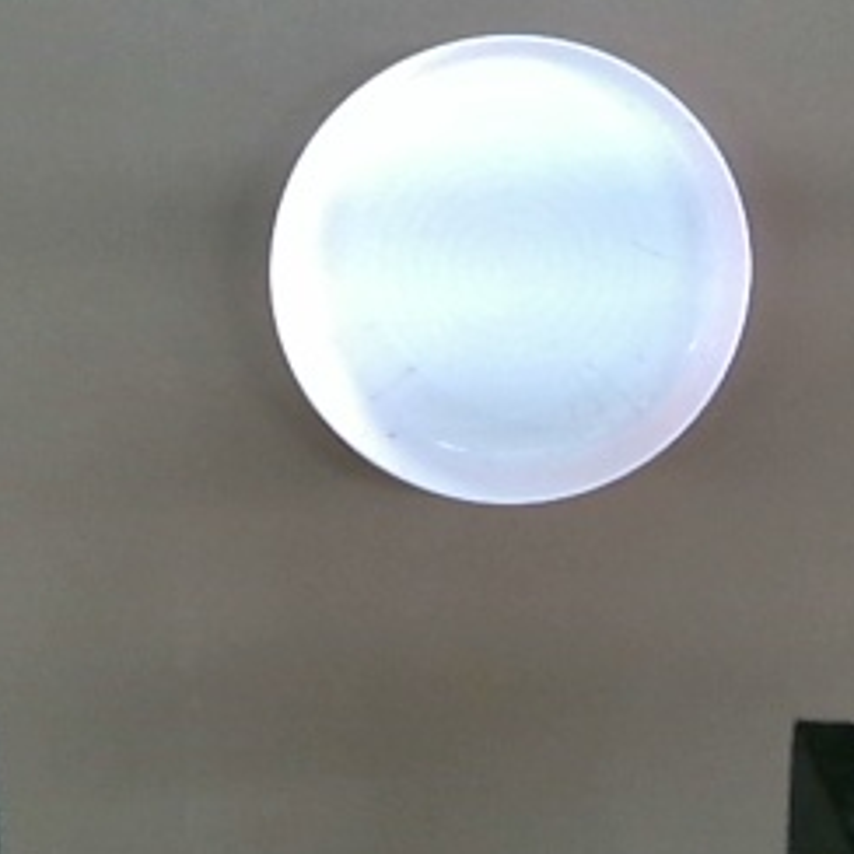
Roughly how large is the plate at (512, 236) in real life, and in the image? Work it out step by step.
Actual size ≈ 18.6 cm
Edges: (271, 269), (750, 269)
Size in the image = 750 − 271 = 479 px
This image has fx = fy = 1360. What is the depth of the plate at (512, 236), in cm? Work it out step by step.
Depth = focal length × actual size ÷ size in the image = 1360 × 18.6 ÷ 479 = 52.8 cm
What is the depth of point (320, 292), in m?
0.54
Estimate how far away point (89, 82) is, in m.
0.52
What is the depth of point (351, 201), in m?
0.53
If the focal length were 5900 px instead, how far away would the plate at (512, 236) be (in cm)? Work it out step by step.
Depth = focal length × actual size ÷ size in the image = 5900 × 18.6 ÷ 479 = 229.1 cm
